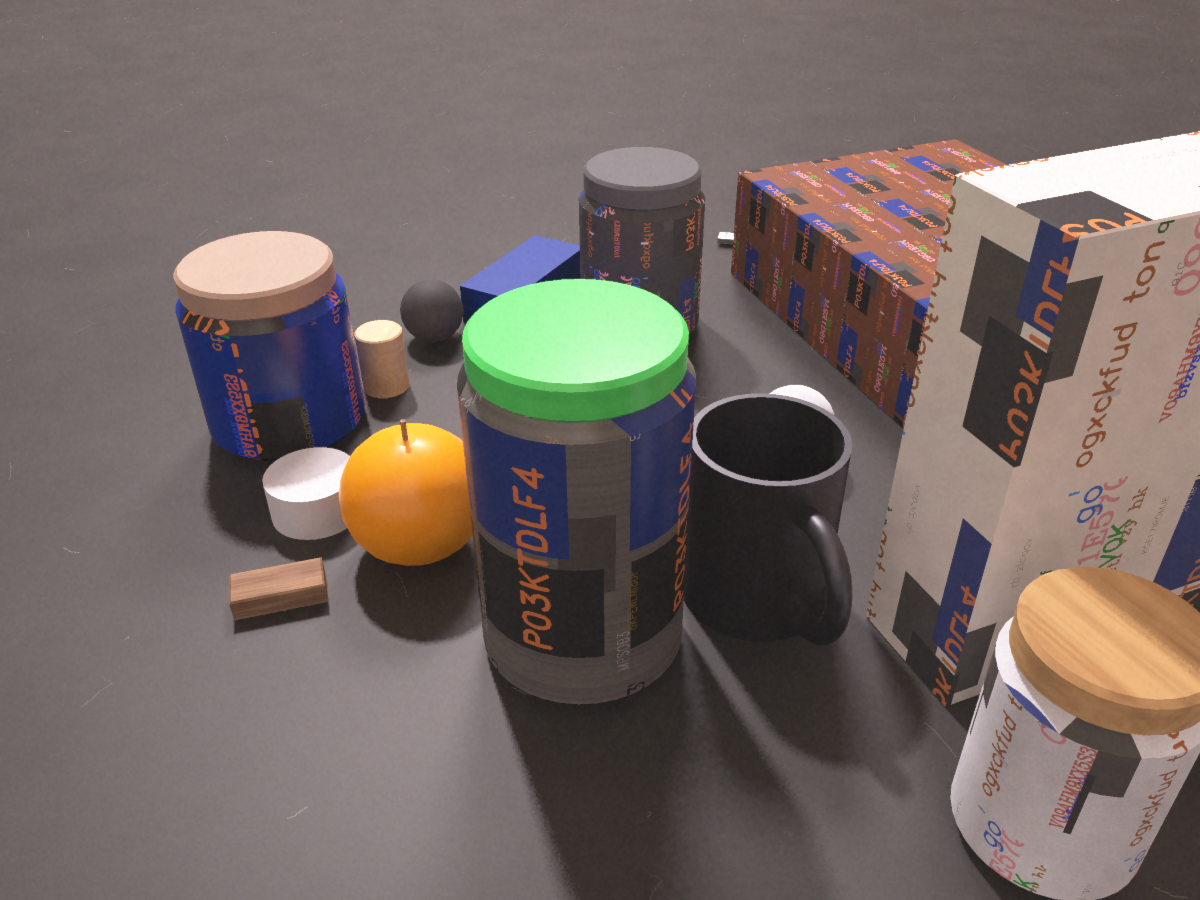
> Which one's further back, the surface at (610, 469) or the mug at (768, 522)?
The mug at (768, 522)
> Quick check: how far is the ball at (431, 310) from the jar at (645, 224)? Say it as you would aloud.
Fourteen centimetres
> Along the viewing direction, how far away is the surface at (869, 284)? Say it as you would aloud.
Fifty-seven centimetres
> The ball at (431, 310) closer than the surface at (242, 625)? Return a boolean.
False
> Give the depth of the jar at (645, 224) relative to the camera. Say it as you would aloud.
Fifty-nine centimetres
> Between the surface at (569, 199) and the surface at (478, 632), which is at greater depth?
The surface at (569, 199)
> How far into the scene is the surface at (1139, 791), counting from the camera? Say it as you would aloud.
Thirty centimetres
